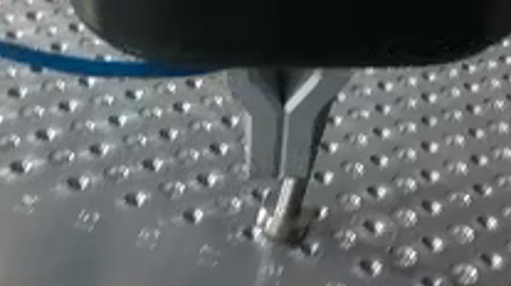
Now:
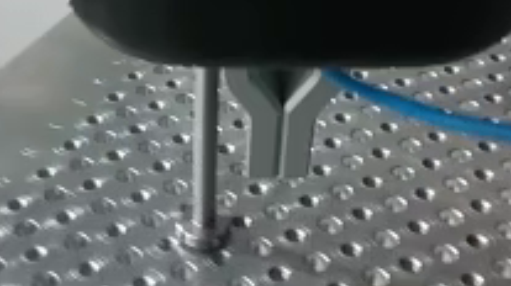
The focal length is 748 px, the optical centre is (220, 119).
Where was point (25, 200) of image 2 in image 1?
out of view
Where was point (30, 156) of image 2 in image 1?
out of view
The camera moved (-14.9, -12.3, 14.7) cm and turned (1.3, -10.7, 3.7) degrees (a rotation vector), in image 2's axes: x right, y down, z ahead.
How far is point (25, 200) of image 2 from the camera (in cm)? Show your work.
Same point in image 1: out of view, so can't triangulate
Depth ~ 28.1 cm
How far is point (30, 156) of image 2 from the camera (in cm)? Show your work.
Same point in image 1: out of view, so can't triangulate
Depth ~ 30.2 cm
